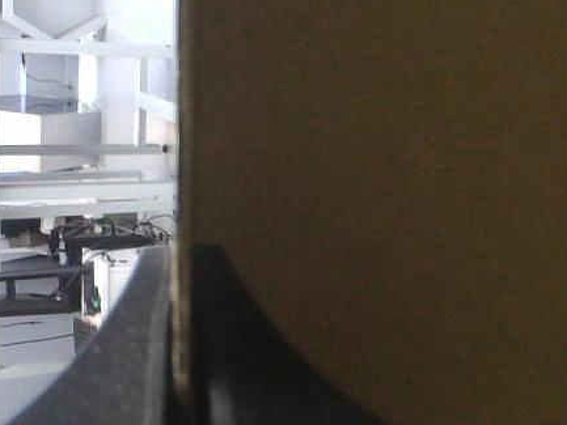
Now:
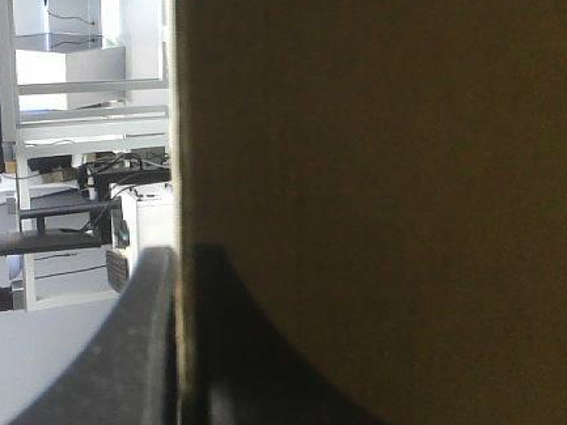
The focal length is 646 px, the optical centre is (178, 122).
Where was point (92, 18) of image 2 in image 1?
[69, 82]
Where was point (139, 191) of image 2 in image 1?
[112, 256]
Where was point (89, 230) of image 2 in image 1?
[58, 296]
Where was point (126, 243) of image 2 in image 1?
[96, 310]
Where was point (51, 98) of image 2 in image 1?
[25, 160]
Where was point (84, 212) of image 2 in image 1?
[54, 277]
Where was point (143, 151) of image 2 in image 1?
[116, 216]
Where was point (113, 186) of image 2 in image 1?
[85, 251]
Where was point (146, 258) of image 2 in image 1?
on the gripper
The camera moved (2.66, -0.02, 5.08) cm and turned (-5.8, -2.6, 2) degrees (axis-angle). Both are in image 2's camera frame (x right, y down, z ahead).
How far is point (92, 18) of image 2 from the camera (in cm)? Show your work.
Match in image 1: (69, 82)
Lens distortion: small
Without the rotation = (69, 82) rotated by (5.8, 2.6, -2) degrees = (95, 20)
Disparity in x = 95 - 92 = 3 px, too small to triangulate
Estimated depth ≈ 533.1 cm
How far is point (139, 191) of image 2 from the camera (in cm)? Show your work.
Match in image 1: (112, 256)
Lens distortion: small
Without the rotation = (112, 256) rotated by (5.8, 2.6, -2) degrees = (146, 190)
Disparity in x = 146 - 139 = 7 px, too small to triangulate
Estimated depth ≈ 264.4 cm
